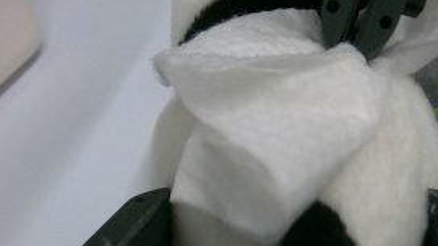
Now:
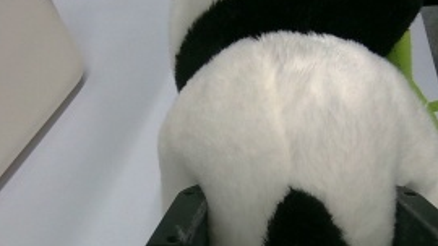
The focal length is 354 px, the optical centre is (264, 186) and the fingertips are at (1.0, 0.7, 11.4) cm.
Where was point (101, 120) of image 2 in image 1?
[56, 100]
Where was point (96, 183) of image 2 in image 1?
[44, 171]
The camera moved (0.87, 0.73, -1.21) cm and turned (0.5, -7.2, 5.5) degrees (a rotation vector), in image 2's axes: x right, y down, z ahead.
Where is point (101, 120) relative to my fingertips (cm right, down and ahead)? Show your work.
Same point in image 1: (56, 100)
Lens distortion: small
With the camera's turn undone = (56, 100) rotated by (-0.5, 7.2, -5.5) degrees = (106, 126)
Disparity in y = 126 - 120 = 6 px, too small to triangulate
Depth by eye: about 29.8 cm
Right of the camera: about -13.9 cm
Down from the camera: about -5.6 cm
Offset = (right, down, depth) - fingertips = (-13.9, -5.6, 29.8) - (1.0, 0.7, 11.4) = (-14.9, -6.3, 18.4) cm
Between the fingers? no
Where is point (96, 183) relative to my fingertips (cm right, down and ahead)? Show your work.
Same point in image 1: (44, 171)
Lens distortion: small
With the camera's turn undone = (44, 171) rotated by (-0.5, 7.2, -5.5) degrees = (101, 193)
Disparity in y = 193 - 183 = 10 px
Pixels from centre = 193 - 186 = 7 px
Depth = (focal length * move down - pixels from centre * move ahead) / disparity = (354 * 0.73 - 7 * (-1.21)) / 10 = (258.42 - (-8.47)) / 10 = 266.89 / 10 = 26.7 cm
Right of the camera: about -12.8 cm
Down from the camera: about -0.2 cm
Offset = (right, down, depth) - fingertips = (-12.8, -0.2, 26.7) - (1.0, 0.7, 11.4) = (-13.8, -0.9, 15.3) cm
Between the fingers? no
